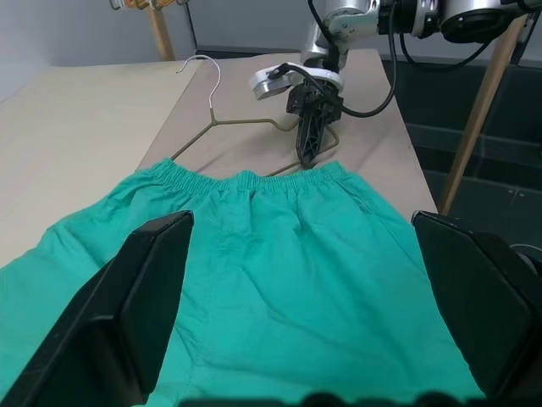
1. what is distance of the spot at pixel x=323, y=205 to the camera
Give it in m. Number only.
0.354
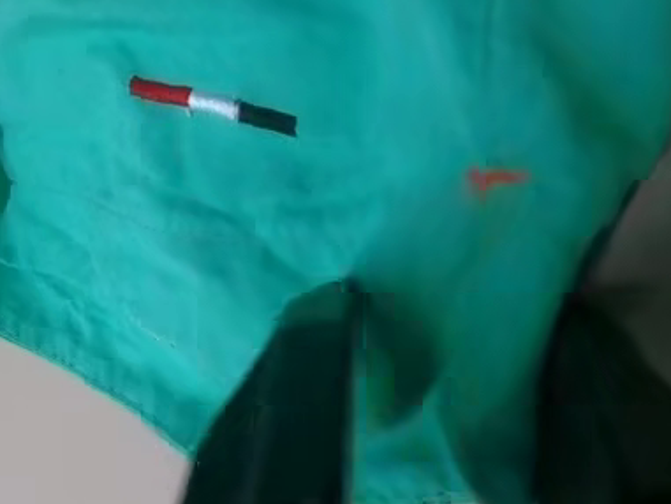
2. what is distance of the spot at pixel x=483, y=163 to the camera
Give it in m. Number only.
0.081
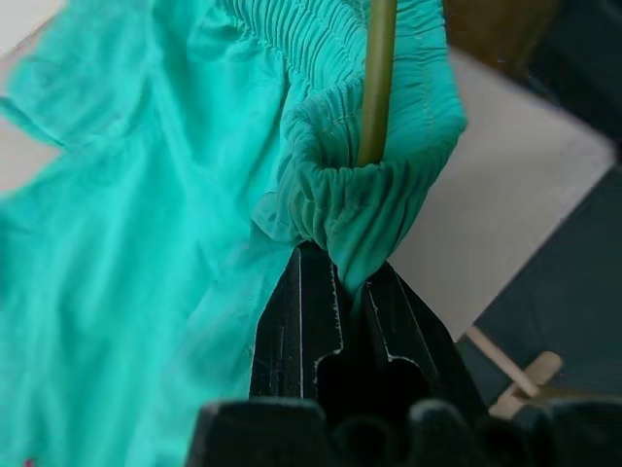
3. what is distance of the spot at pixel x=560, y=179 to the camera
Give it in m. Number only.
0.215
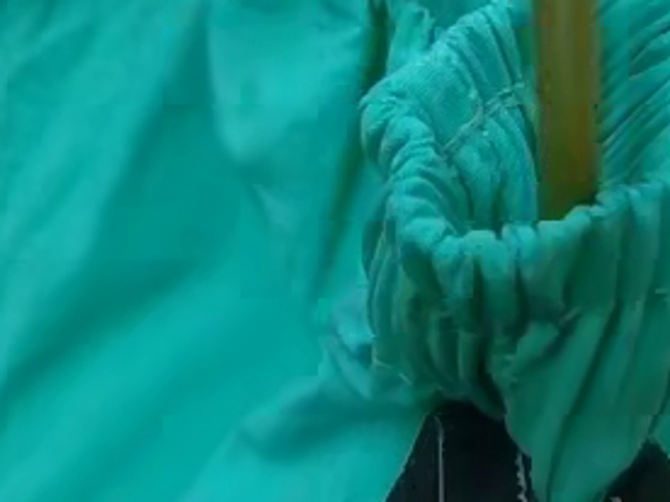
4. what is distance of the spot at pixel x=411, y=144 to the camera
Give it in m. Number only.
0.087
